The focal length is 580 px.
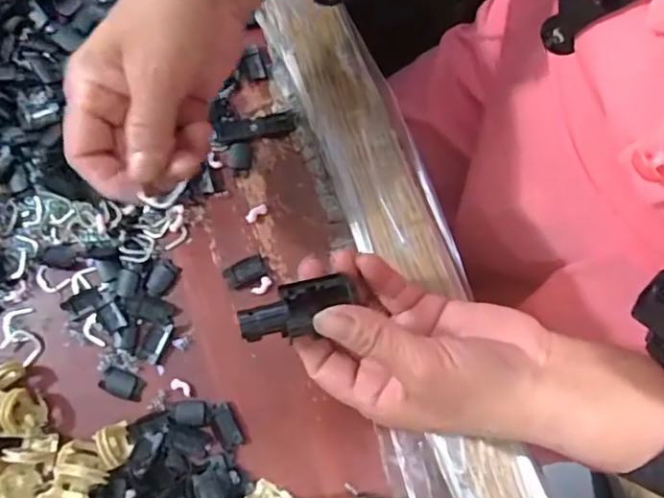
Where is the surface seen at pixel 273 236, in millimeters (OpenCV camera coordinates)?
(-34, -7, 338)

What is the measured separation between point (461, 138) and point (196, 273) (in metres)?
0.22

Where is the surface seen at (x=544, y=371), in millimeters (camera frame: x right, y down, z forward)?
(89, 52, 243)

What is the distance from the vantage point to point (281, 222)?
340 millimetres

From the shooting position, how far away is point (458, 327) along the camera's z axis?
27.1cm

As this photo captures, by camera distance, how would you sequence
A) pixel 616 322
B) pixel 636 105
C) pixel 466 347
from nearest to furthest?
pixel 636 105 → pixel 466 347 → pixel 616 322

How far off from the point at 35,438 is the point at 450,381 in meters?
0.23

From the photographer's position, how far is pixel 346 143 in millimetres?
331

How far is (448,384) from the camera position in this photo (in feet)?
0.75

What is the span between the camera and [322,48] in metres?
0.35

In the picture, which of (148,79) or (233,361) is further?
(233,361)

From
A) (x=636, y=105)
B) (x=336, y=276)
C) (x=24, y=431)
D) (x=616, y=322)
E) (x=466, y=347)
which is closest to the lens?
(x=636, y=105)

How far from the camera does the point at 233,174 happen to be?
0.35 m

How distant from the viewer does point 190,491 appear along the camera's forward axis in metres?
0.29

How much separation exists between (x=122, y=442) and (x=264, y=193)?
160mm

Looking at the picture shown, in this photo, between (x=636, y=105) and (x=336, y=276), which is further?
(x=336, y=276)

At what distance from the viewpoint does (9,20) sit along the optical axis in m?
0.34

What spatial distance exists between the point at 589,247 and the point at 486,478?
15.3 cm

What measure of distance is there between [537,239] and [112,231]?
0.27m

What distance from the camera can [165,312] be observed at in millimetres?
329

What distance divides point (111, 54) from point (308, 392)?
0.20 meters

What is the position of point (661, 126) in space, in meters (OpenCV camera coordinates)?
(0.116, -0.043, 0.203)

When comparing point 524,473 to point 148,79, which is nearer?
point 148,79
